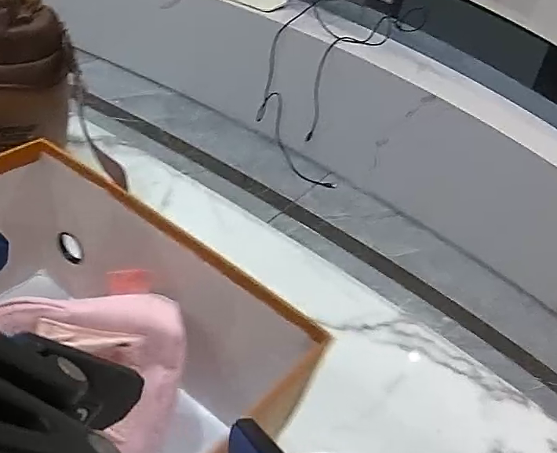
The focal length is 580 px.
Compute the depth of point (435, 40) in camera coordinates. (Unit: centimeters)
I'd say 146.6 centimeters.

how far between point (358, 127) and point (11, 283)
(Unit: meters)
1.089 meters

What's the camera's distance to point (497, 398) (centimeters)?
The camera is 43.7 centimeters from point (497, 398).

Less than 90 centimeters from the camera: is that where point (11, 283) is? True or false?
True

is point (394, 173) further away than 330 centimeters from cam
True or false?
False

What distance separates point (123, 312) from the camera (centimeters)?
28.1 centimeters from the camera.

